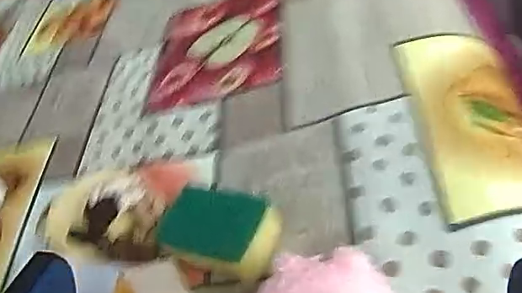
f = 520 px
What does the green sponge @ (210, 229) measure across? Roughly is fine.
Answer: 4 cm
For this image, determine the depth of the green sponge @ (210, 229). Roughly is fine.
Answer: 27 cm
